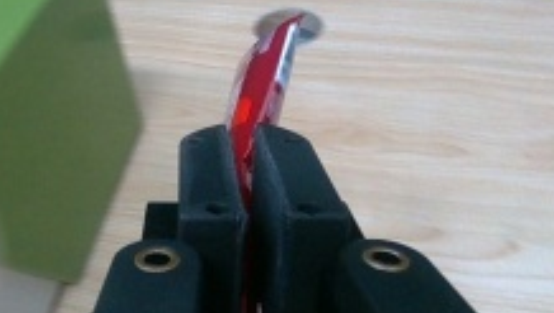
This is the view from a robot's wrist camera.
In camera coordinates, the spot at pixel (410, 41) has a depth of 396 millimeters.
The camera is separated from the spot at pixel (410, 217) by 295 millimeters.
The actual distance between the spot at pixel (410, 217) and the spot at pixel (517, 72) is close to 136 millimeters.
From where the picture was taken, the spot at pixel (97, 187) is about 286 millimeters away.
